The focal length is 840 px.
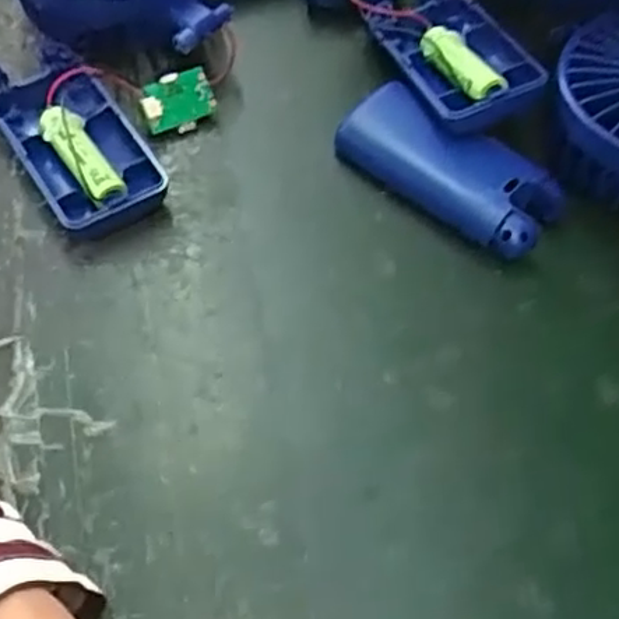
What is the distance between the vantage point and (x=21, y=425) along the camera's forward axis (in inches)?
11.61

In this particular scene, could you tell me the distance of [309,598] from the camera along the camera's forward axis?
0.879 ft

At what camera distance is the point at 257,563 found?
0.895ft

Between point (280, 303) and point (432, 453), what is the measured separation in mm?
82

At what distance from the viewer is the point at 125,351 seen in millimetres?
315

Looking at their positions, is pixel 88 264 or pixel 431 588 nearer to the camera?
pixel 431 588

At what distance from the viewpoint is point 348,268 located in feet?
1.10

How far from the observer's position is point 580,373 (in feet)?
1.03

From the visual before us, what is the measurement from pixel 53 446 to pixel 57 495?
0.059ft

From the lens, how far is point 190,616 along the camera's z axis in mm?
263

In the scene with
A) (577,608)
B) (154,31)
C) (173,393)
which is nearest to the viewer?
(577,608)

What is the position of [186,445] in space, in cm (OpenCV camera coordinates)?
(-4.4, 4.8, 29.5)

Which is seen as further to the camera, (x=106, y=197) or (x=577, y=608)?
(x=106, y=197)

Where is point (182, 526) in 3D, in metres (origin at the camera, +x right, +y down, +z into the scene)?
(-0.043, 0.073, 0.279)

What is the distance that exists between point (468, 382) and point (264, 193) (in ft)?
0.38

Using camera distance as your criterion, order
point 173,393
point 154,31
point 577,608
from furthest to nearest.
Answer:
1. point 154,31
2. point 173,393
3. point 577,608

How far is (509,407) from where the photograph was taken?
30.4cm

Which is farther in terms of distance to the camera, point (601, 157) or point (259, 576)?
point (601, 157)

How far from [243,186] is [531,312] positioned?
0.415 feet

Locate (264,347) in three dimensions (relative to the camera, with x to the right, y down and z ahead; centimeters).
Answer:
(-1.7, 1.4, 31.3)

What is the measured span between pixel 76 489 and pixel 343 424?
0.10 metres

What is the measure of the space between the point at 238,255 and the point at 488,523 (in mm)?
140

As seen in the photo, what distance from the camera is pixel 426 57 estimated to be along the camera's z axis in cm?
37.3
